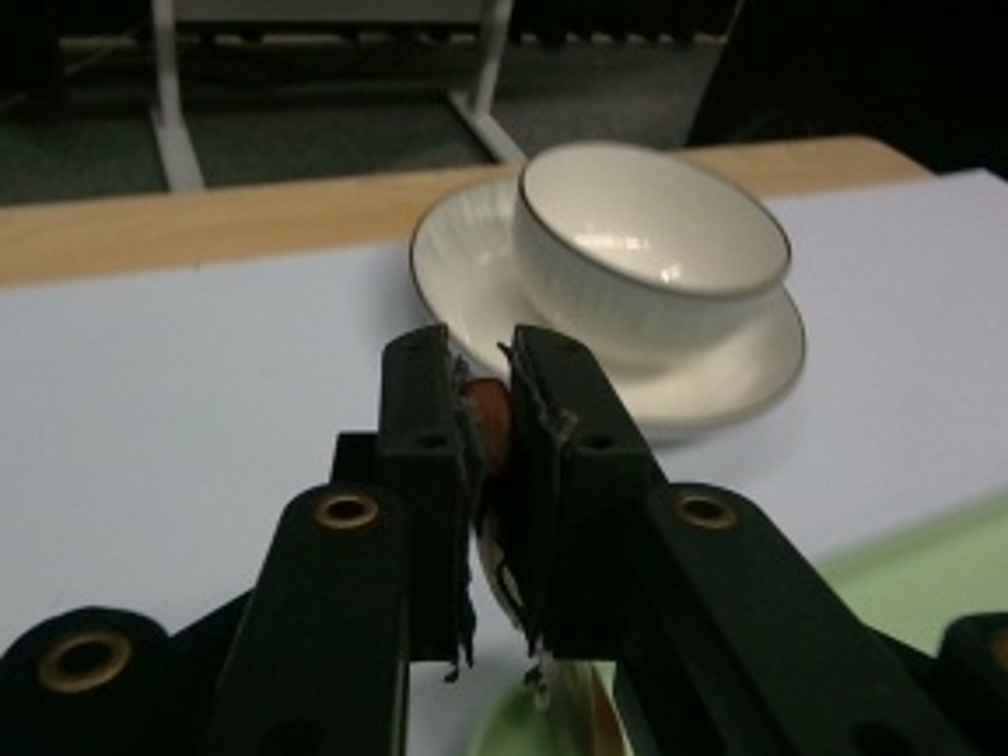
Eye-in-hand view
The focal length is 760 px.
(1) Hey, how wide's the white bowl? Tell me briefly.
Solution: The width across the white bowl works out to 11.0 cm.
